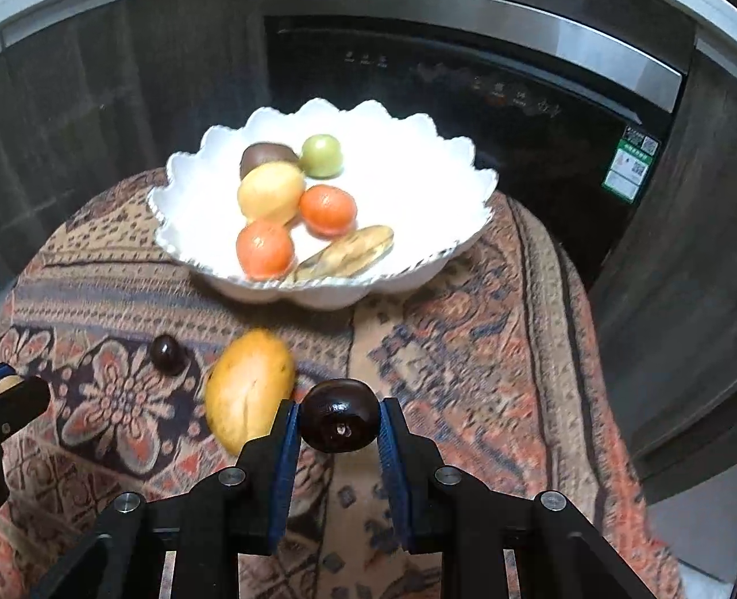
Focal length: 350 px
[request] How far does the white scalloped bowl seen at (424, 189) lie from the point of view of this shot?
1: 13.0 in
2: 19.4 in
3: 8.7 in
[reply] 1: 13.0 in
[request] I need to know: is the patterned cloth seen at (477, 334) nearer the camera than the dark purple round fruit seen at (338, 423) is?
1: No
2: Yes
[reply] 1: No
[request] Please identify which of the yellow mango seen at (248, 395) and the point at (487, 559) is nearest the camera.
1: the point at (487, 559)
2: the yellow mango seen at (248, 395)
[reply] 1: the point at (487, 559)
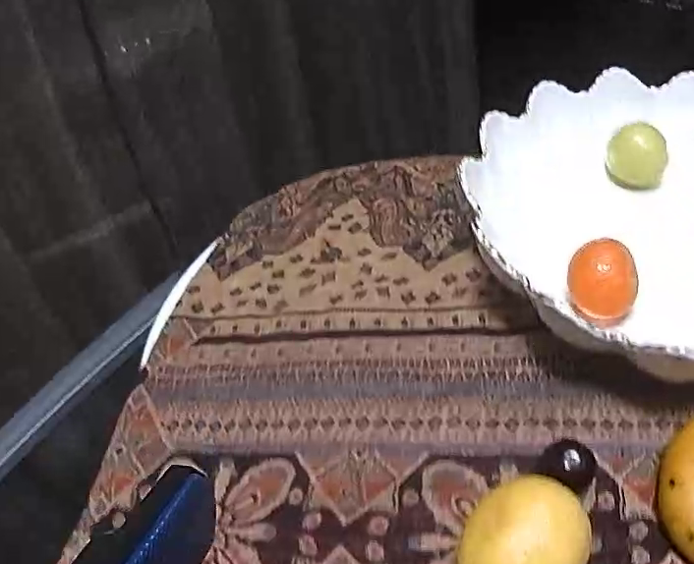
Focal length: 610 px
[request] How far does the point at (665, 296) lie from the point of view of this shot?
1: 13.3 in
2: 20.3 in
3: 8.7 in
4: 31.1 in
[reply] 1: 13.3 in
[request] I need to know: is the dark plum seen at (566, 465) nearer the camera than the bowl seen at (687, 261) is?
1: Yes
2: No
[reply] 1: Yes
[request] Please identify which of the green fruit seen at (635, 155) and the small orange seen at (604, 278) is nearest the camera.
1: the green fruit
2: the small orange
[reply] 2: the small orange
